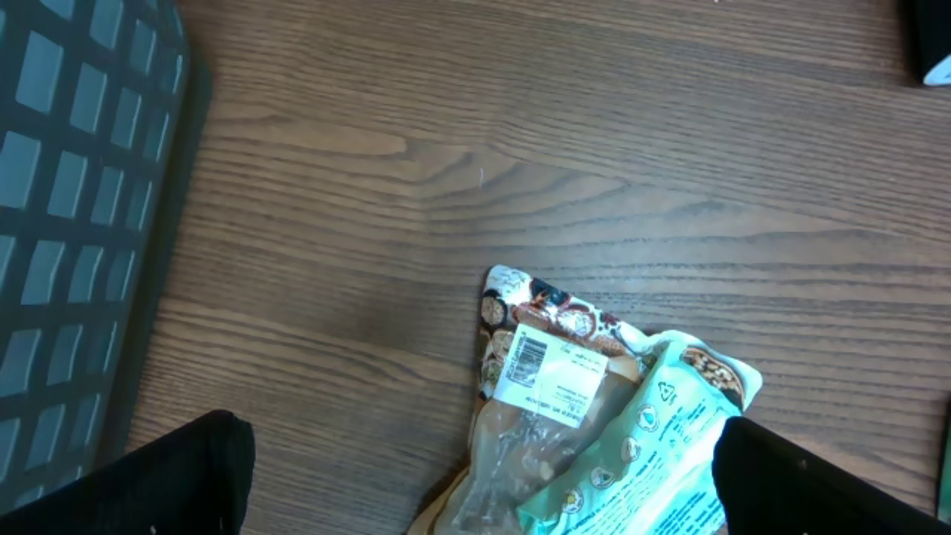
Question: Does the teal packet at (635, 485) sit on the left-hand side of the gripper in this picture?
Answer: no

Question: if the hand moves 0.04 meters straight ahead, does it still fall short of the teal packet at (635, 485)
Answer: yes

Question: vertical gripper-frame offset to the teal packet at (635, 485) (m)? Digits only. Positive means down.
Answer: 0.114

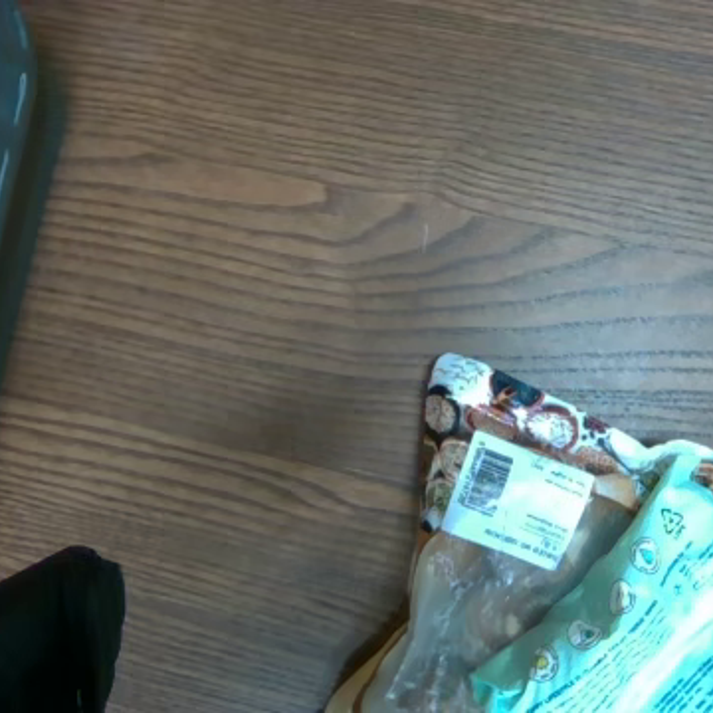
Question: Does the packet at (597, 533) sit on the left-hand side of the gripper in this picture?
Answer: no

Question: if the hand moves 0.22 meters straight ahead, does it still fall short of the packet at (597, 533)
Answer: no

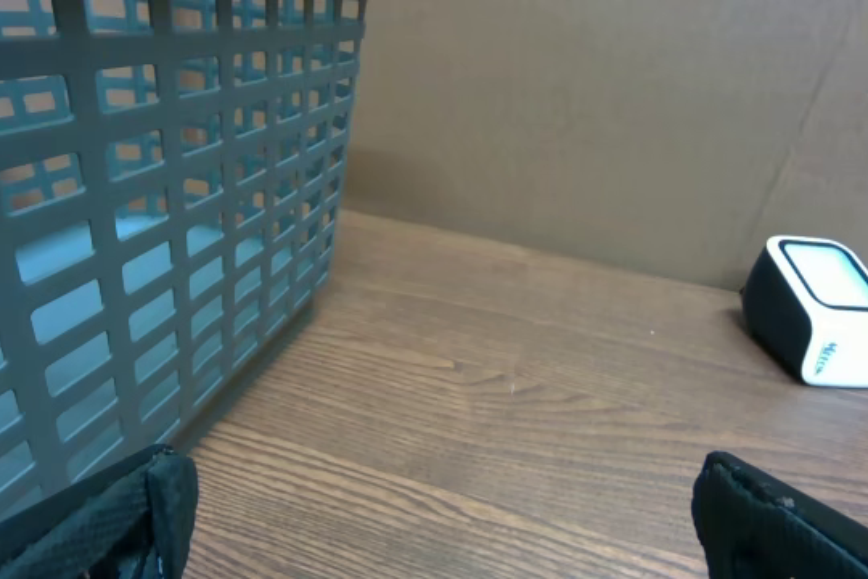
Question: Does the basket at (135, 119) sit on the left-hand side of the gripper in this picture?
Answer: yes

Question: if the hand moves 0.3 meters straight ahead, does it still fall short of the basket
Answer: no

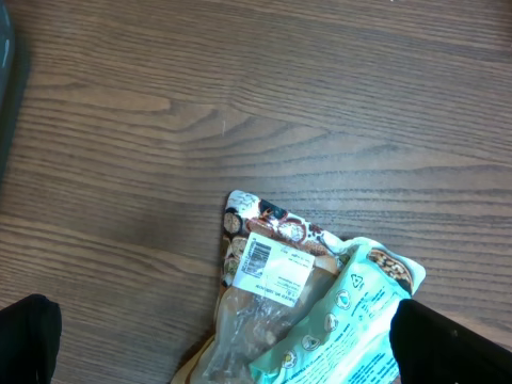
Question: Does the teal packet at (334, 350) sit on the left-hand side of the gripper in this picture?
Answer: no

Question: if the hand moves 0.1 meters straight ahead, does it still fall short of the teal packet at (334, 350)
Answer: no

